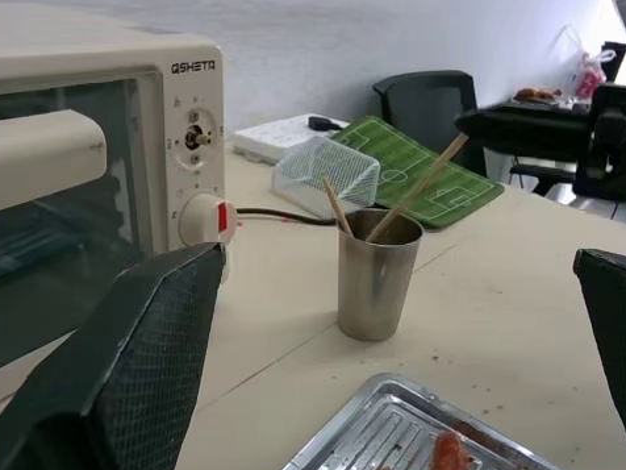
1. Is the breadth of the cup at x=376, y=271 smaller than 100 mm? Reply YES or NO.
YES
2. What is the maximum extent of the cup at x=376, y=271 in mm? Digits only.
81
